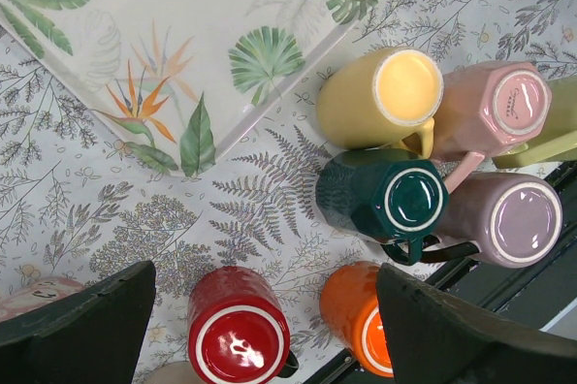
Would moving the gripper to the right take it away from the yellow mug at column 381, row 100?
(1) Yes (2) No
Answer: 2
Horizontal direction for moving the red mug at column 240, row 335 to the yellow mug at column 381, row 100? (left/right)
(1) left (2) right
Answer: 2
Should the green mug at column 386, row 195 go down or up in the frame in order to reach the yellow mug at column 381, row 100?
(1) down (2) up
Answer: 2
Quick check: is the hand left or right of the green mug at column 386, row 195 in the frame?
(1) left (2) right
Answer: 1
To bring the green mug at column 386, row 195 to the leaf-print tray at column 179, row 68, is the motion to the right or to the left in the image?
(1) left (2) right
Answer: 1
Up or down in the image: which way must the leaf-print tray at column 179, row 68 move to reach the red mug at column 240, row 335?
(1) up (2) down
Answer: 2
